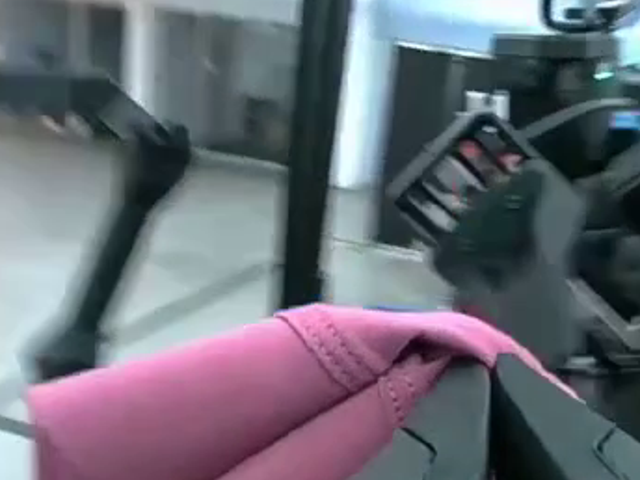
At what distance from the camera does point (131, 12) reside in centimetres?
571.0

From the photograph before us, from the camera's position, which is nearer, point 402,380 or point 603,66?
point 402,380

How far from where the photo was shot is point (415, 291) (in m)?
3.88

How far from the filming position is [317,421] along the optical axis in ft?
0.35

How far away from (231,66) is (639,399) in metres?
5.82

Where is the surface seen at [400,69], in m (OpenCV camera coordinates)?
(0.649, -1.330, 4.741)

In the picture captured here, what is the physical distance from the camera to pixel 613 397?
23.9 centimetres

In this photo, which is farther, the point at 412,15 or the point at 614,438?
the point at 412,15

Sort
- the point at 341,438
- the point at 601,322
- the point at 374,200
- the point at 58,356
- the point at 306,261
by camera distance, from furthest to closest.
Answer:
the point at 374,200
the point at 58,356
the point at 306,261
the point at 601,322
the point at 341,438

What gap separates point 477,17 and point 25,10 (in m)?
3.88

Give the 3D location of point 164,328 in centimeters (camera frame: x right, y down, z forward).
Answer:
(-79.9, 47.2, 333.1)

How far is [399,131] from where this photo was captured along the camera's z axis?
4.77 m

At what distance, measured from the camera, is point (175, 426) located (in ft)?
0.35

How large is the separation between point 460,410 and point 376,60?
5.46 metres

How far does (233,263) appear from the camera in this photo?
14.578ft

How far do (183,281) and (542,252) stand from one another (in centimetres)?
389.5

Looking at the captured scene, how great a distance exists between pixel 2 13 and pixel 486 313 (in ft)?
21.27

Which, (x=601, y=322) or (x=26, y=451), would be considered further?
(x=26, y=451)

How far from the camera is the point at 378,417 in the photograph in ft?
0.33

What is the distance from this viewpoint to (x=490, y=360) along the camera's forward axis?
0.10 metres

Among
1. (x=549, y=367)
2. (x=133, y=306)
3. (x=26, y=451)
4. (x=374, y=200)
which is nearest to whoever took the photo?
(x=549, y=367)

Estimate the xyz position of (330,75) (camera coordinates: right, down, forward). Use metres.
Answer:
(0.011, -0.137, 0.516)

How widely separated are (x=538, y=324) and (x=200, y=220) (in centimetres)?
535.1
